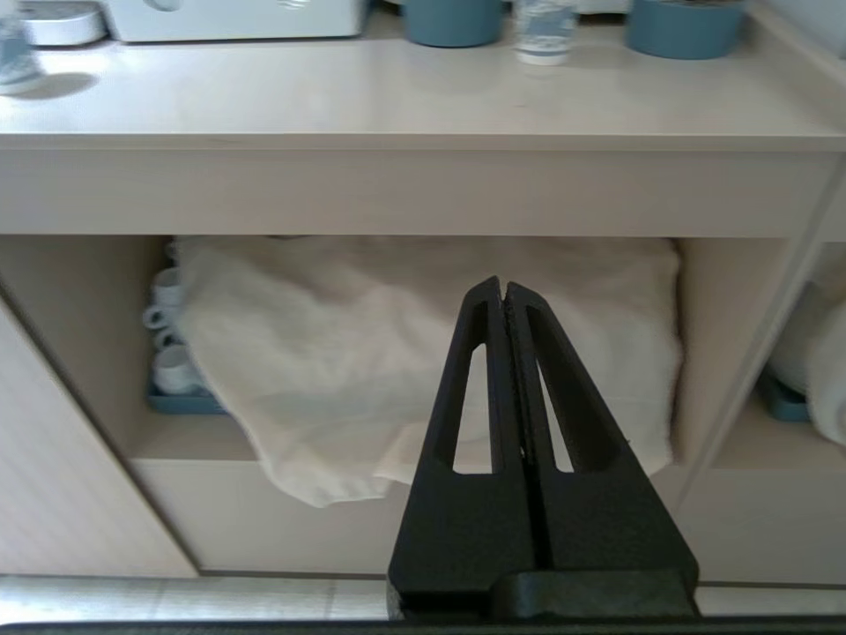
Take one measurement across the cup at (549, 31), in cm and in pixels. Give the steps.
Actual size ~ 5.6 cm
Edges: (517, 31), (573, 32)
Size in the image = sqrt((573 - 517)**2 + (32 - 31)**2) = 56 px
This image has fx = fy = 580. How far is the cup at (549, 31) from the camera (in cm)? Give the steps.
Depth = focal length * actual size / size in the image = 580 * 5.6 / 56 = 58.0 cm
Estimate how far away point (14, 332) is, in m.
0.624
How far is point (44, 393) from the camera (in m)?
0.694
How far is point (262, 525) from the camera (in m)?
0.933
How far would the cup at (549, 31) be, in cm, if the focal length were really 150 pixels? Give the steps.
Depth = focal length * actual size / size in the image = 150 * 5.6 / 56 = 15.0 cm
